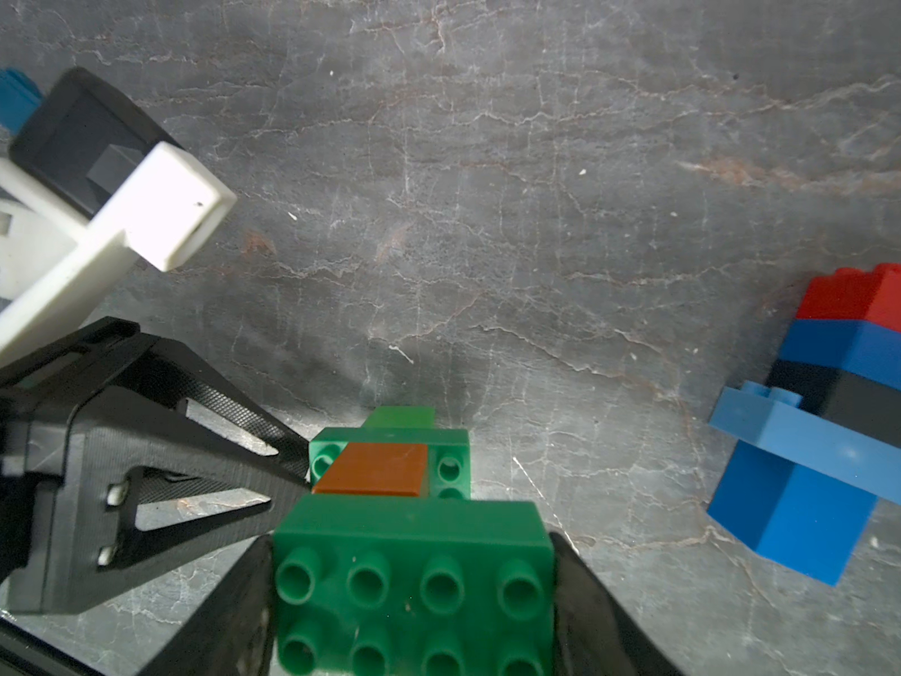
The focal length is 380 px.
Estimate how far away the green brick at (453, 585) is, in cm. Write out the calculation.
Real size ≈ 6.0 cm
Opposite edges: (276, 584), (552, 587)
Size in pixels = √((552 - 276)² + (587 - 584)²) = 276 px
Distance from the camera = focal length · real size / size in pixels = 380 · 6.0 / 276 = 8.3 cm
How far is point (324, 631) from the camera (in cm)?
8.4
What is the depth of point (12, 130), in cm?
10.8
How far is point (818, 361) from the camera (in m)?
0.16
